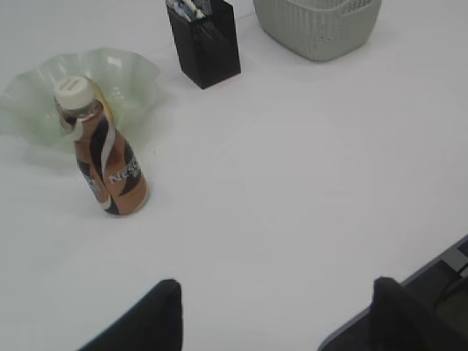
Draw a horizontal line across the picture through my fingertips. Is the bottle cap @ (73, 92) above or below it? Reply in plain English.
In the picture, the bottle cap @ (73, 92) is above the fingertips.
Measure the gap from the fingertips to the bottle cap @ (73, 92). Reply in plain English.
Measured from the fingertips, the bottle cap @ (73, 92) is 0.349 m away.
